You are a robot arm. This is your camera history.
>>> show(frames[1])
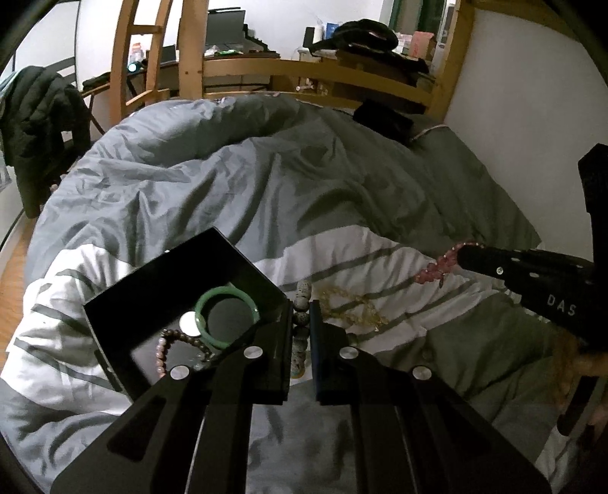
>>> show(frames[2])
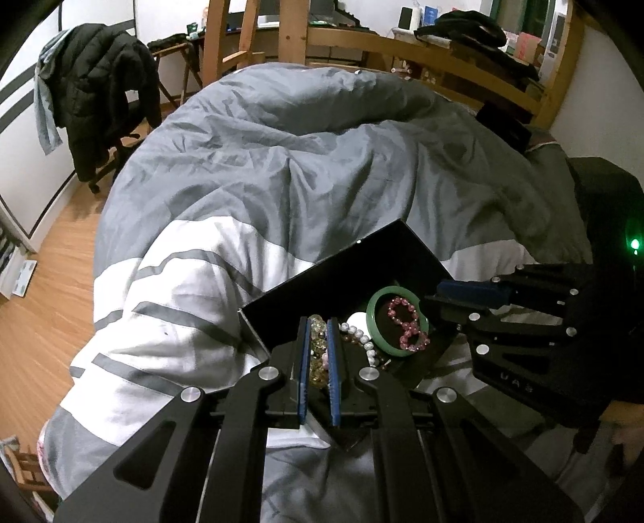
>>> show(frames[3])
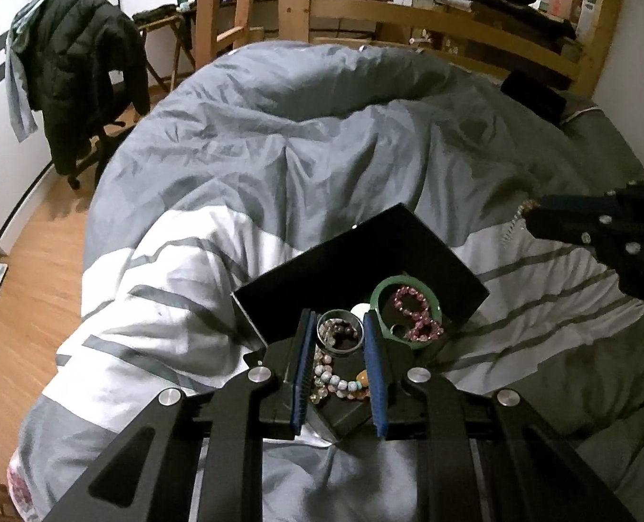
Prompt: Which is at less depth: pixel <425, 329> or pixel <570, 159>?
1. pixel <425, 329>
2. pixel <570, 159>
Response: 1

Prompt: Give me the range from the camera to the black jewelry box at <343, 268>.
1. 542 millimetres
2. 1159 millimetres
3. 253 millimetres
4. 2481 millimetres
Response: 3

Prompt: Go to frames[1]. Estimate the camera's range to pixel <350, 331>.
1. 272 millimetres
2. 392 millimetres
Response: 1

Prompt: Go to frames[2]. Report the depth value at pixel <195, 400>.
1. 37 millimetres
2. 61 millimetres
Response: 2

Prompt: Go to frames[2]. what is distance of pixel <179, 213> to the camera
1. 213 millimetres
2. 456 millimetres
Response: 1

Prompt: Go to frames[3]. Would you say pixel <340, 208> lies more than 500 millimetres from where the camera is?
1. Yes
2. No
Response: 2

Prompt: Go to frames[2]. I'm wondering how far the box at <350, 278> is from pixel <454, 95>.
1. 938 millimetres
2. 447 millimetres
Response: 1

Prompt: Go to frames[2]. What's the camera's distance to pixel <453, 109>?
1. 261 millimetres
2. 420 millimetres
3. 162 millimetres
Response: 2

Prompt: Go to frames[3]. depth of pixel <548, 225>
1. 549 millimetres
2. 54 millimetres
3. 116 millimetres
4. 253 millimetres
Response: 3

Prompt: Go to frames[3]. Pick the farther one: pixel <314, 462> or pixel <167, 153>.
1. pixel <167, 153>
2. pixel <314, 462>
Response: 1

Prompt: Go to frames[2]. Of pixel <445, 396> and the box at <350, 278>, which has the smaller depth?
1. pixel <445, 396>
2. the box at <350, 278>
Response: 1

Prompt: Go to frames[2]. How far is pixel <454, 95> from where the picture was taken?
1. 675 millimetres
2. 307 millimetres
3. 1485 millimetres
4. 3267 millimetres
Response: 1

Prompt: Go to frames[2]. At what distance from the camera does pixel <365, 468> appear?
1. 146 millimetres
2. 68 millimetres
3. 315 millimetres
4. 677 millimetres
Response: 1

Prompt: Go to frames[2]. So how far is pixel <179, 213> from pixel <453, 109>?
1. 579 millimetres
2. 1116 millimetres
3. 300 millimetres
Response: 1

